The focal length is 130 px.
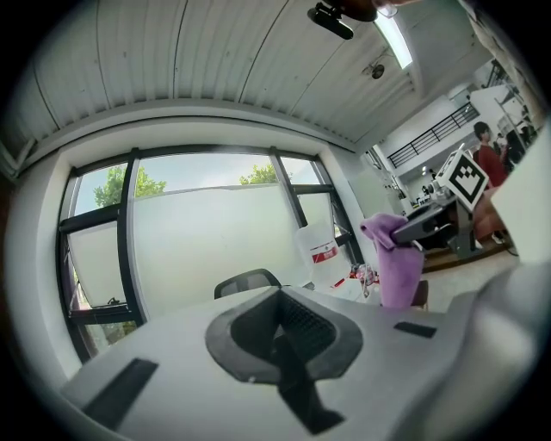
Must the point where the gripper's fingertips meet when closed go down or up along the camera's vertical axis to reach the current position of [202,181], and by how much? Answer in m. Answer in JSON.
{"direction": "up", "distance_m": 0.466}

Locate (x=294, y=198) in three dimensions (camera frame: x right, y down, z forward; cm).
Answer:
(22.1, -26.0, 156.9)

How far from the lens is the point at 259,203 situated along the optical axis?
4.726ft

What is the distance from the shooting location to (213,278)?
989 millimetres

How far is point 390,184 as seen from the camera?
167.6cm

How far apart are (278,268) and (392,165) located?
7906 mm

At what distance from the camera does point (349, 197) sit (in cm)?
186.1

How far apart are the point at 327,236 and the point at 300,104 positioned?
1846 mm

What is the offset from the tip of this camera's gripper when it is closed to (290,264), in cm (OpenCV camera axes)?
(14.0, 43.6, 123.9)

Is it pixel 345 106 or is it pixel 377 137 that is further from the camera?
pixel 377 137

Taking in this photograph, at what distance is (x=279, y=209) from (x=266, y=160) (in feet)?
2.619

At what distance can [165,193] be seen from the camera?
1020mm

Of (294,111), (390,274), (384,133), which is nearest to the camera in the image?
(390,274)

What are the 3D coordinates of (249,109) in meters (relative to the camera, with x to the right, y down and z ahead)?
(-0.328, -1.304, 1.246)

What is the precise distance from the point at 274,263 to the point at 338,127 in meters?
2.663

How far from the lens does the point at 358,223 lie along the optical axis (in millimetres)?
1812

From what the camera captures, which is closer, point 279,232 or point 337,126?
point 279,232

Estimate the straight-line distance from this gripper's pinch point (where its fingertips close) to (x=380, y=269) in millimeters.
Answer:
200

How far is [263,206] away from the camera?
1453 millimetres

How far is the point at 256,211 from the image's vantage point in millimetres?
1388

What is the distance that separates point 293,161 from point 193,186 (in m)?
1.550

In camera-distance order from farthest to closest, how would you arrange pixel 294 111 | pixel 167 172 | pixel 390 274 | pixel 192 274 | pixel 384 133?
1. pixel 384 133
2. pixel 294 111
3. pixel 167 172
4. pixel 192 274
5. pixel 390 274

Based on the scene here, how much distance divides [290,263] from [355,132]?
3.008m

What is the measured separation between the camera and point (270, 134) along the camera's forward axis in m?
1.531

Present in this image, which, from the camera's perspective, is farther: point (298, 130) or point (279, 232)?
point (298, 130)

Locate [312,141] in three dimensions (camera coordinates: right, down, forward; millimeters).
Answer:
(566, -1257, 1863)

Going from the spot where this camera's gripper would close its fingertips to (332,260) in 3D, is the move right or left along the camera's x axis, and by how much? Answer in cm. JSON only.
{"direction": "right", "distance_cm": 37.3}
